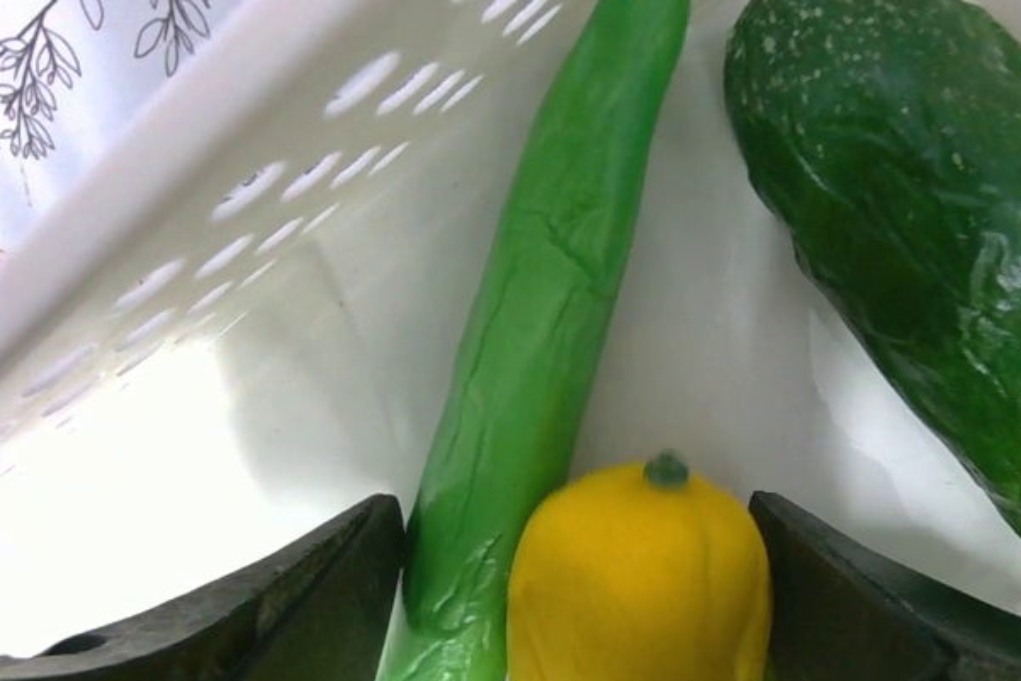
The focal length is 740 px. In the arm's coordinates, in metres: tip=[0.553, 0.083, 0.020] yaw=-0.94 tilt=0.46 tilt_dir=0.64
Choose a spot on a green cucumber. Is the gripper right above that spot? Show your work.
Green cucumber: at (527, 355)
Going straight down, the gripper lands at: (573, 506)
Offset right in the image ≈ -0.007 m
Offset up in the image ≈ 0.038 m
Image right, in the arm's axes = (cos(yaw), sin(yaw)) = (cos(-0.94), sin(-0.94)) = (0.590, -0.808)
Image up, in the arm's axes = (-sin(yaw), cos(yaw)) = (0.808, 0.590)
Move = offset right × image right + offset up × image up = -0.007 × (0.590, -0.808) + 0.038 × (0.808, 0.590) = (0.027, 0.028) m
Target = tip + move = (0.553, 0.083) + (0.027, 0.028) = (0.580, 0.111) m
Distance to move = √(0.027² + 0.028²) = 0.039 m
Lined up (within 0.02 m)? 0.039 ≥ 0.02, so no
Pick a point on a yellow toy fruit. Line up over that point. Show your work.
Yellow toy fruit: at (637, 612)
Going straight down, the gripper lands at: (573, 506)
Offset right in the image ≈ 0.010 m
Offset up in the image ≈ 0.008 m (as if seen from straight overhead; perspective puts the point's pixel below the landing spot)
Image right, in the arm's axes = (cos(yaw), sin(yaw)) = (cos(-0.94), sin(-0.94)) = (0.590, -0.808)
Image up, in the arm's axes = (-sin(yaw), cos(yaw)) = (0.808, 0.590)
Move = offset right × image right + offset up × image up = 0.010 × (0.590, -0.808) + 0.008 × (0.808, 0.590) = (0.012, -0.003) m
Target = tip + move = (0.553, 0.083) + (0.012, -0.003) = (0.565, 0.080) m
Distance to move = √(0.012² + (-0.003)²) = 0.012 m
Lined up before the move (within 0.02 m)? 0.012 < 0.02, so yes
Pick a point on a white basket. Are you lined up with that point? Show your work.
White basket: at (172, 389)
Going straight down, the gripper lands at: (573, 506)
Offset right in the image ≈ -0.082 m
Offset up in the image ≈ 0.022 m
Image right, in the arm's axes = (cos(yaw), sin(yaw)) = (cos(-0.94), sin(-0.94)) = (0.590, -0.808)
Image up, in the arm's axes = (-sin(yaw), cos(yaw)) = (0.808, 0.590)
Move = offset right × image right + offset up × image up = -0.082 × (0.590, -0.808) + 0.022 × (0.808, 0.590) = (-0.031, 0.079) m
Target = tip + move = (0.553, 0.083) + (-0.031, 0.079) = (0.522, 0.162) m
Distance to move = √((-0.031)² + 0.079²) = 0.085 m
Lined up (within 0.02 m)? 0.085 ≥ 0.02, so no
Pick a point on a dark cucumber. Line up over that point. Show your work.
Dark cucumber: at (987, 255)
Going straight down, the gripper lands at: (573, 506)
Offset right in the image ≈ 0.058 m
Offset up in the image ≈ 0.057 m
Image right, in the arm's axes = (cos(yaw), sin(yaw)) = (cos(-0.94), sin(-0.94)) = (0.590, -0.808)
Image up, in the arm's axes = (-sin(yaw), cos(yaw)) = (0.808, 0.590)
Move = offset right × image right + offset up × image up = 0.058 × (0.590, -0.808) + 0.057 × (0.808, 0.590) = (0.080, -0.013) m
Target = tip + move = (0.553, 0.083) + (0.080, -0.013) = (0.633, 0.070) m
Distance to move = √(0.080² + (-0.013)²) = 0.081 m
Lined up before the move (within 0.02 m)? 0.081 ≥ 0.02, so no
